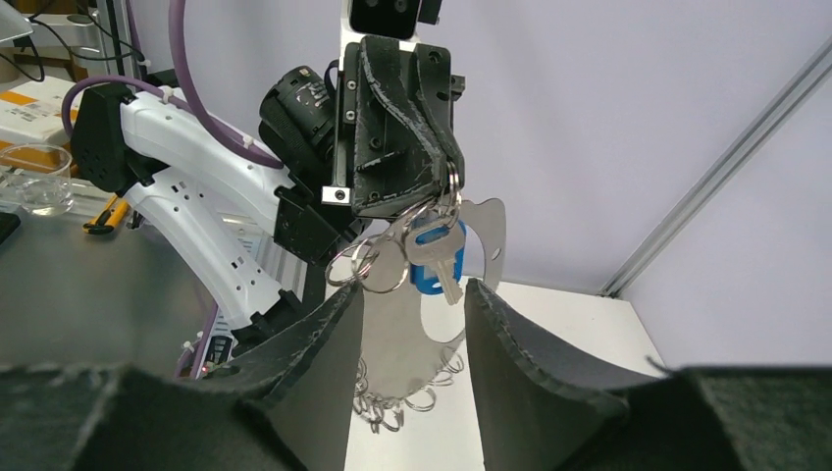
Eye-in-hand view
**Question:** What left-right shift would put the TCP in line with the small blue key? In cm, please. Format: JSON Use signs: + is right.
**Answer:** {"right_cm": 0.4}

**Question:** I need the approach-axis distance from the fingertips to the small blue key. In cm, please. Format: JSON
**Answer:** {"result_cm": 1.7}

